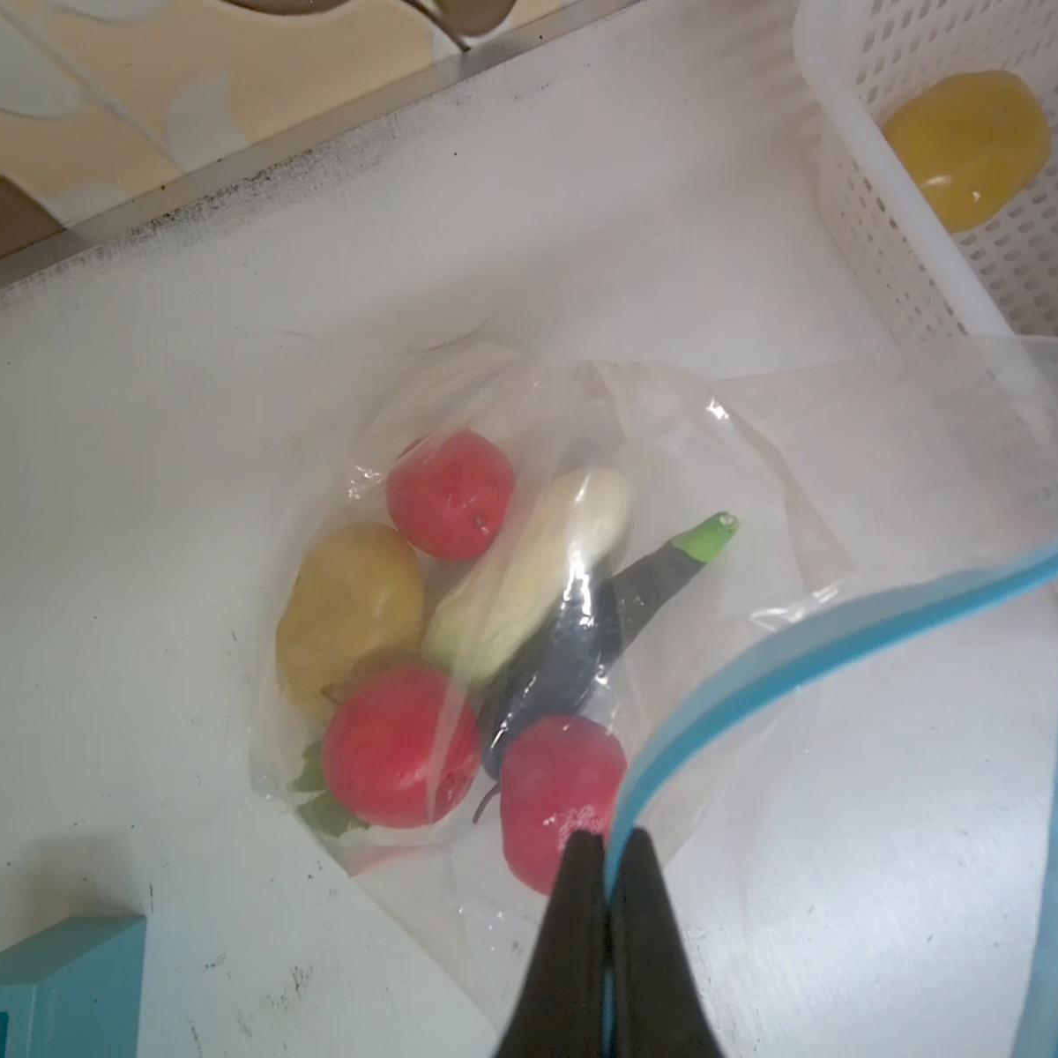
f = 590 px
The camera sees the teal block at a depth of 245 mm.
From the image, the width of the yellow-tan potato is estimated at 55 mm.
